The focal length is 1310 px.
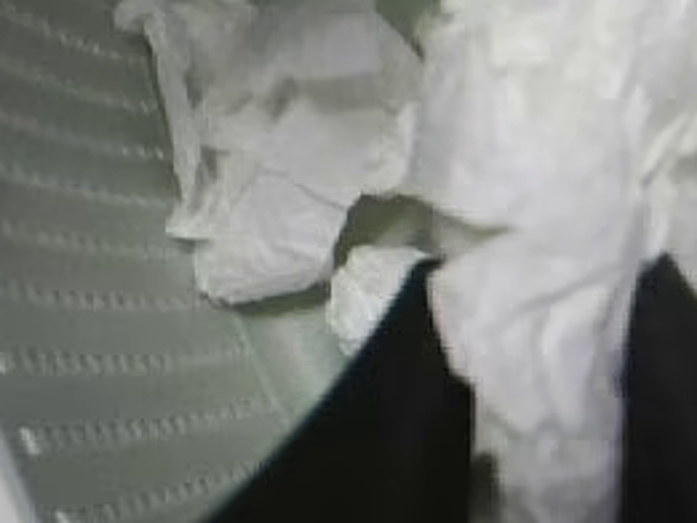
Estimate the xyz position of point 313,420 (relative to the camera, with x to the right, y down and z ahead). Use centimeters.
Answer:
(-0.2, 1.1, 9.4)

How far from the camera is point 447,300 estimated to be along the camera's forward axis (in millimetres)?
107

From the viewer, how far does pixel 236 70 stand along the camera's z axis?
0.298 meters

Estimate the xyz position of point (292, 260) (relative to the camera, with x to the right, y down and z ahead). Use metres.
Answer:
(-0.012, 0.000, 0.285)

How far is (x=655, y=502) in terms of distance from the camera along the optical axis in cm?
9.2

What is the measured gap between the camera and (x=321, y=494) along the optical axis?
0.085 metres

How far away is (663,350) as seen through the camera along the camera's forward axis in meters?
0.098

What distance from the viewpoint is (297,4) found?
0.300 meters

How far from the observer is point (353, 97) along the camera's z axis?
28.9cm

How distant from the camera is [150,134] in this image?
0.964 ft

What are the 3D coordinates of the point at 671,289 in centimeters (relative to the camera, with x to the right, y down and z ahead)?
(2.7, 0.3, 10.8)

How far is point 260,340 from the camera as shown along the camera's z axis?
0.298 m
